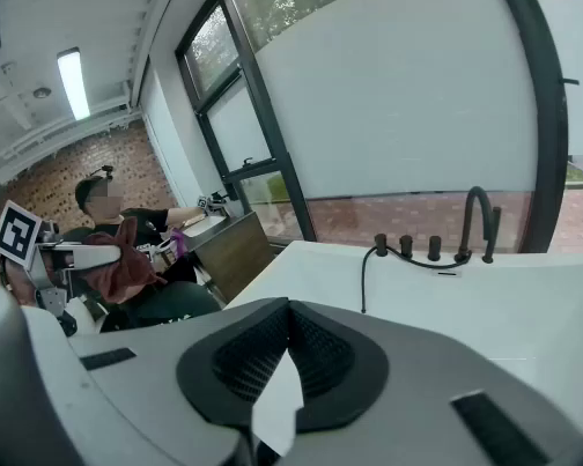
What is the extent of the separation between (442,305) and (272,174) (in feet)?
4.743

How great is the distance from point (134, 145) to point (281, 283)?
10.399 feet

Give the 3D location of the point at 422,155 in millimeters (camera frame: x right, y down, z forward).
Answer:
(695, -393, 741)

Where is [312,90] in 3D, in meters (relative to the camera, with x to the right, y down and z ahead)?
(0.132, -0.859, 0.861)

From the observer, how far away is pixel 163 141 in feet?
6.023

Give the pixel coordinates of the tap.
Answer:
[467,226]

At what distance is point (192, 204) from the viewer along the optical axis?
7.129 feet

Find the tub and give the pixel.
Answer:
(493, 318)

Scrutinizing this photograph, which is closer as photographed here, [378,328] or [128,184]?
[378,328]

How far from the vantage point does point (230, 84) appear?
112.9cm

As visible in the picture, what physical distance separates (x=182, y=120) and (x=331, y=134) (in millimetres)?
1608

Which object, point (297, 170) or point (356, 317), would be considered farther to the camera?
point (297, 170)

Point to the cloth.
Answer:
(130, 267)

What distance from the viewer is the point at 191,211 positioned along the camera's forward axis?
3.981 ft

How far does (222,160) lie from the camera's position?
175.8 centimetres

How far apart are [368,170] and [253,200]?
4.181 ft

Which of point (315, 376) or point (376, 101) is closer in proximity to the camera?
point (315, 376)

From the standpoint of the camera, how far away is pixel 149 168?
2289 mm

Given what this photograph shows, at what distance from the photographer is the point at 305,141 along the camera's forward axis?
109.8 cm

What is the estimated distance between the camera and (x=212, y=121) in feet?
5.023
